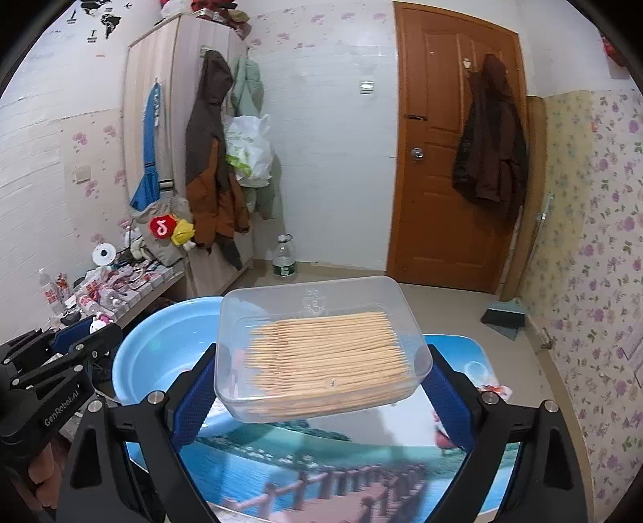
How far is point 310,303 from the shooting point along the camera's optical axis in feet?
0.385

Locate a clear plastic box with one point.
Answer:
(322, 346)

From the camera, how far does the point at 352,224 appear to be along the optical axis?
1624mm

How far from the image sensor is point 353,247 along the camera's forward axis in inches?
66.92

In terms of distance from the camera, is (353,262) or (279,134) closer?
(279,134)

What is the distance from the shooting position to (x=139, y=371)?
0.274 metres

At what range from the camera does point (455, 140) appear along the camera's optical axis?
1.188 meters

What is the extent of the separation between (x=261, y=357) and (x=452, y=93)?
1.702 metres

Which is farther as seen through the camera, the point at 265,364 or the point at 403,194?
the point at 403,194

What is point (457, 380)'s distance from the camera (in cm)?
7.8

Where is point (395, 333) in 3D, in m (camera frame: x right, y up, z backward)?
(0.033, -0.026, -0.105)

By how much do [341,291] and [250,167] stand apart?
3.672 feet

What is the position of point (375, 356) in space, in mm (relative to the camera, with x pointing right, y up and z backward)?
(22, -34, -98)

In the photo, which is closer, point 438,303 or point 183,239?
point 183,239

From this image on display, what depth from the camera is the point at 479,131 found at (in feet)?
3.245

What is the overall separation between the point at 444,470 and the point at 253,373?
11.97 inches

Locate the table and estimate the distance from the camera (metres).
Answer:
(322, 475), 0.224 metres

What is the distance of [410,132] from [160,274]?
5.113ft

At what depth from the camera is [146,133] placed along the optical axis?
750 millimetres
